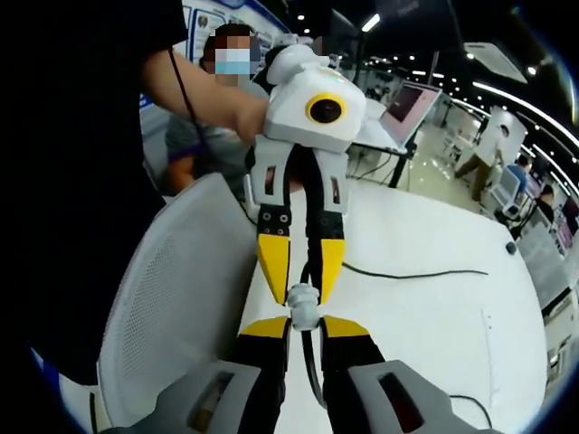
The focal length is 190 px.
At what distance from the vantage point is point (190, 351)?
21.1 centimetres

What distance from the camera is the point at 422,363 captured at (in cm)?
22.3

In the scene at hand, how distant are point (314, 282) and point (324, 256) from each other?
0.072ft

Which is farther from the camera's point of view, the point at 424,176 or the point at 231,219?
the point at 424,176

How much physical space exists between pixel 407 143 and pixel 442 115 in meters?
5.528

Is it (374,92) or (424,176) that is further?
(374,92)

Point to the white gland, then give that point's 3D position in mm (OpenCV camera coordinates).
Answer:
(303,308), at (3, 53, 112)

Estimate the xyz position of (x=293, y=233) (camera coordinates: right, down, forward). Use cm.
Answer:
(-1.0, 1.9, 42.0)

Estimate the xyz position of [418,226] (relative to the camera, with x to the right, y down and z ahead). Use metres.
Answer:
(0.351, 0.004, 0.482)

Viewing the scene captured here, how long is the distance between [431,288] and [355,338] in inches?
15.43

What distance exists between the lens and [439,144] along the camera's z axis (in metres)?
3.483

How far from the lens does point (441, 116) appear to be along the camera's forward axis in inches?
142.13

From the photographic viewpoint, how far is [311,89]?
0.100m

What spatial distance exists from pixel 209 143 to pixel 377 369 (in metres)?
0.713

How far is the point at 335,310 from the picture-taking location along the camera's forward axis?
0.304 metres

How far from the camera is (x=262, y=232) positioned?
125 mm

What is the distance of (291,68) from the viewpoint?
101mm

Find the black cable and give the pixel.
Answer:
[309,357]

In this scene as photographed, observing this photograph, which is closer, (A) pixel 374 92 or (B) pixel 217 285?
(B) pixel 217 285
